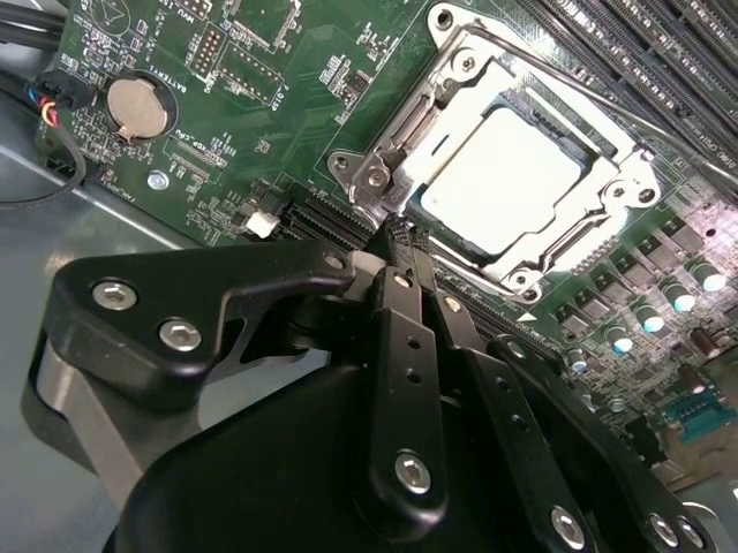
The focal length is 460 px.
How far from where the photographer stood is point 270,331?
0.106 metres

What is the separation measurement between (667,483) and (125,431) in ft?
0.796

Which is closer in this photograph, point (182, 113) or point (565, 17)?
point (565, 17)

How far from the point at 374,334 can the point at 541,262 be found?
4.13 inches

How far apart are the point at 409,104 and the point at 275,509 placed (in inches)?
4.91

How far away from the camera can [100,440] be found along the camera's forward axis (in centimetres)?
6.6

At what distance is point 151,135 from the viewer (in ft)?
0.510

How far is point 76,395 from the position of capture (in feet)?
0.227

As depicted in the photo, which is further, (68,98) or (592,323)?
(592,323)

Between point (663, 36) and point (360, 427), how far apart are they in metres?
0.142

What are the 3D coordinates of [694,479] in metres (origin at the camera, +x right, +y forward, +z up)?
(0.149, 0.206, -0.094)

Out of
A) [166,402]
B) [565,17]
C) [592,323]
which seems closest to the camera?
[166,402]

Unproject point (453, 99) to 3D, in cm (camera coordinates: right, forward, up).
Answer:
(2.7, 14.1, 5.4)

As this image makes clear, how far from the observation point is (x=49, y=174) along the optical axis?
0.538 ft

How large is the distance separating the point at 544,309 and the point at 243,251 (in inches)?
5.54

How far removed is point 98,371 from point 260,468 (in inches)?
1.12

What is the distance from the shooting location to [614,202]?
0.158 meters

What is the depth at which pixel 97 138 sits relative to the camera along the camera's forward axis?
0.164 m

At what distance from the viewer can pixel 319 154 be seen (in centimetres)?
16.2

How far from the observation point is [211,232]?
7.18 inches

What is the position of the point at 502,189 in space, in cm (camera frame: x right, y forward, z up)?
(4.6, 15.6, 2.9)

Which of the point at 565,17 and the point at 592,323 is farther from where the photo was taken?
the point at 592,323

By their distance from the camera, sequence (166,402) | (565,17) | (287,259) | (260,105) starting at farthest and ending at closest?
1. (260,105)
2. (565,17)
3. (287,259)
4. (166,402)
